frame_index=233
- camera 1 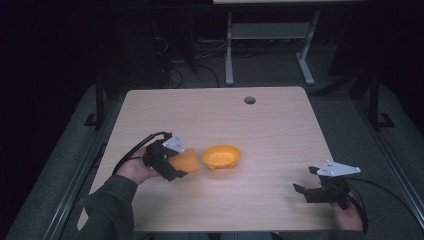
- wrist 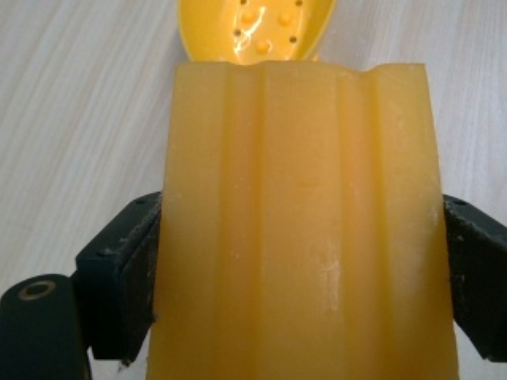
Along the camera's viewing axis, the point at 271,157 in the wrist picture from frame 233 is 8.1 cm out.
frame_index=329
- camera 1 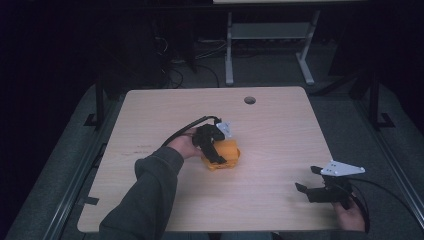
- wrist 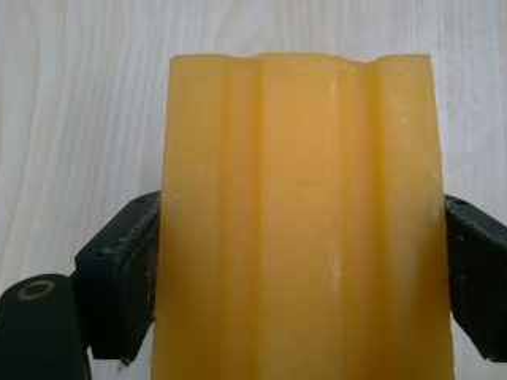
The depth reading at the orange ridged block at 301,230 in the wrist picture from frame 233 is 7.7 cm.
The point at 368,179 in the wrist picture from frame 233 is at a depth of 7.9 cm.
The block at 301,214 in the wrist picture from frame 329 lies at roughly 7.7 cm from the camera.
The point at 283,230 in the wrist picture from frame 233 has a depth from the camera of 7.7 cm.
